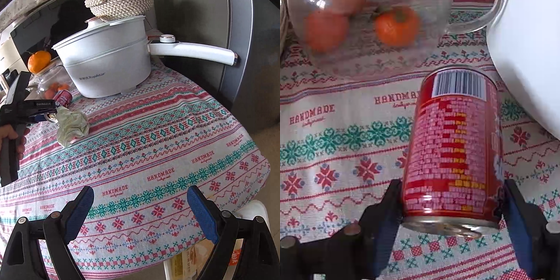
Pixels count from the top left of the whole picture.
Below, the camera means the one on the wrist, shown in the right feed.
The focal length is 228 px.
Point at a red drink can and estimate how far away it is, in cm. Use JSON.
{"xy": [452, 147], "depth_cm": 9.7}
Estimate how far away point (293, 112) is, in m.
0.14
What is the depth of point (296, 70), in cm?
15.2
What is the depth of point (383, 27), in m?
0.17
